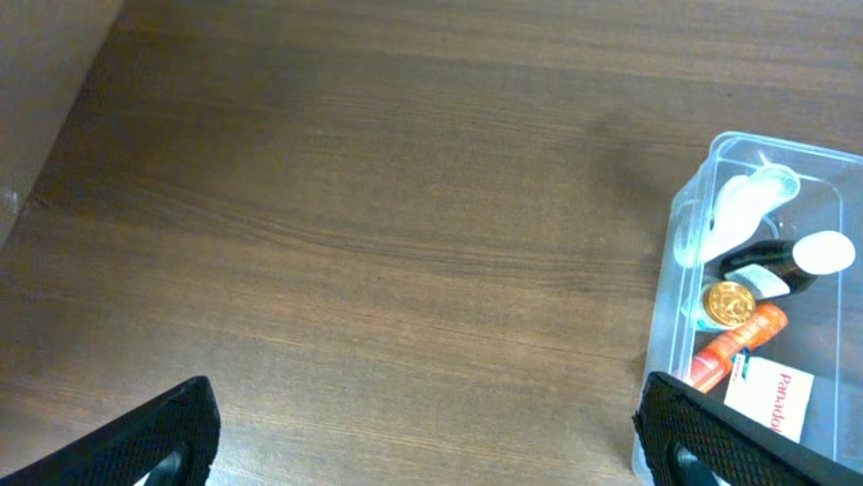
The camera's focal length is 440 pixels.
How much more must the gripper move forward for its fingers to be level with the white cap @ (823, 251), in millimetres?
231
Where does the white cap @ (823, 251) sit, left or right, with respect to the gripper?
right
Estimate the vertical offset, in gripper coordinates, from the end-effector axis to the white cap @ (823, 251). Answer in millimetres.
down by 82
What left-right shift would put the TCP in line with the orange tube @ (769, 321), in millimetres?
right by 304
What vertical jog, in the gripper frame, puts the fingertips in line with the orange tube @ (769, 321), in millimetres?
down by 164
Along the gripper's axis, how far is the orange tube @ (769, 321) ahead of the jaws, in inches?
9.9
